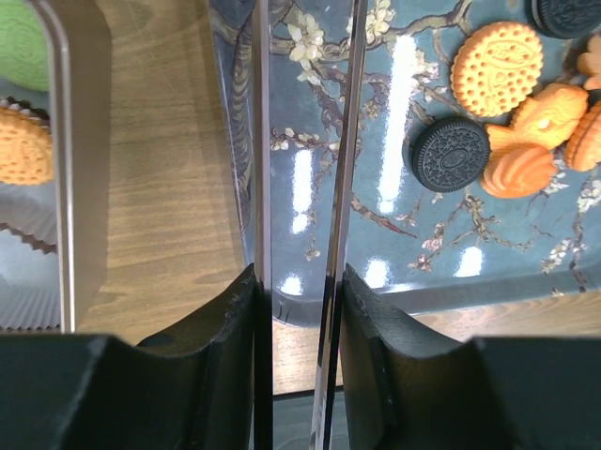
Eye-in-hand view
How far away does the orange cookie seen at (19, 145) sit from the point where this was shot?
Close to 17.4 centimeters.
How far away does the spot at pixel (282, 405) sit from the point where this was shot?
Close to 33.3 centimeters.
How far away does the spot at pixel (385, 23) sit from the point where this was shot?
Close to 18.8 centimeters.
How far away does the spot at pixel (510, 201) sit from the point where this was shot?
Close to 25.2 centimeters.
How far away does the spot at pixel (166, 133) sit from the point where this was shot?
Close to 20.6 centimeters.
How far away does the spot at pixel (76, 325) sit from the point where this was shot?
Close to 20.0 centimeters.
